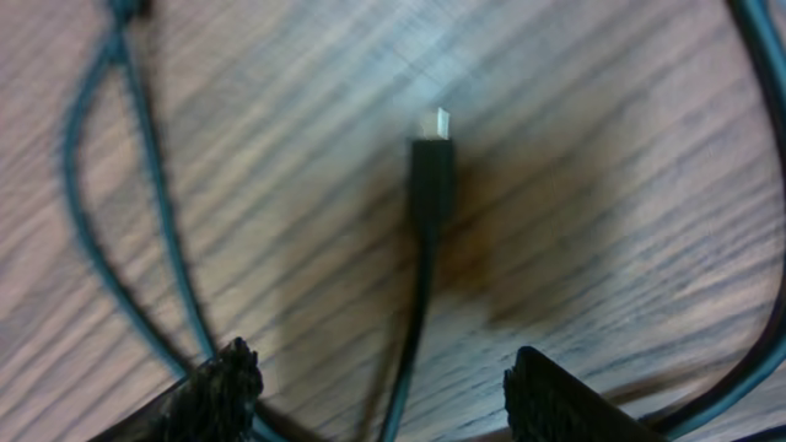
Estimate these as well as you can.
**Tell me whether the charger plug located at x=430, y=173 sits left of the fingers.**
Nope.

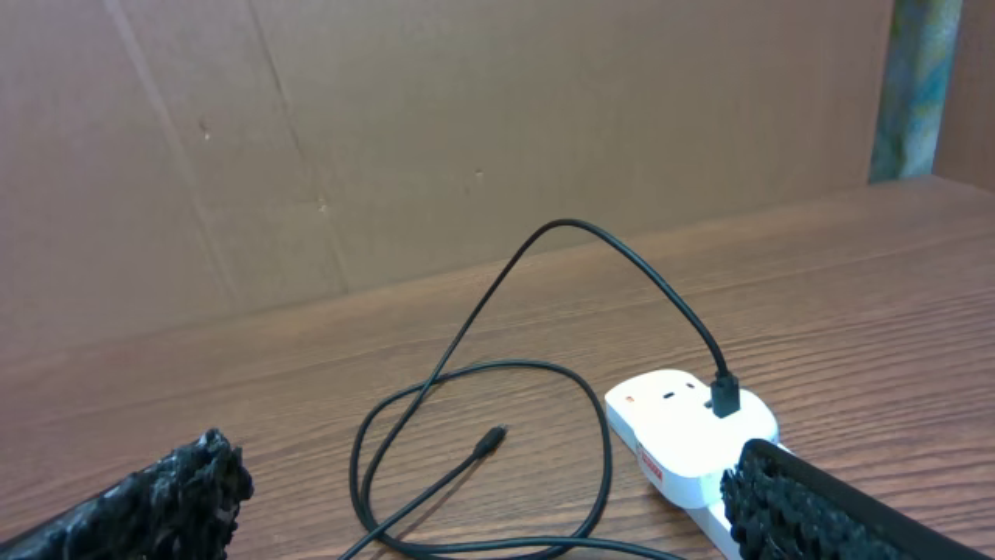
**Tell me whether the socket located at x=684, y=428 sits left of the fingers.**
Nope.

